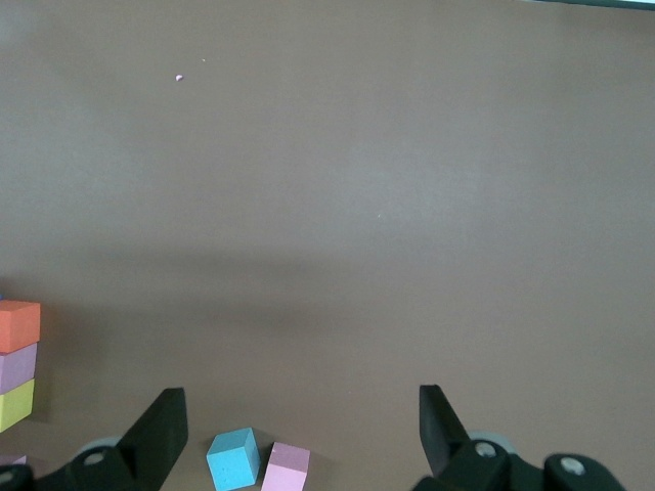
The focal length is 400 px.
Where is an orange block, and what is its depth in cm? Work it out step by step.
Position in the image: (18, 316)
Edge pixels: (20, 302), (20, 348)
Span in pixels = 348 - 302 = 46 px
Actual span: about 7.0 cm
Distance from the camera = focal length * actual span / span in pixels = 400 * 7.0 / 46 = 60.9 cm
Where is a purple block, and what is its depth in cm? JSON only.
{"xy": [16, 365], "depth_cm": 59.7}
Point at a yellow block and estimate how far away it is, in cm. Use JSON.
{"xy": [16, 401], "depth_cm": 60.8}
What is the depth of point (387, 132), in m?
0.596
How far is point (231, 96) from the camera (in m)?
0.599
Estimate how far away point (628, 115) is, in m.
0.584
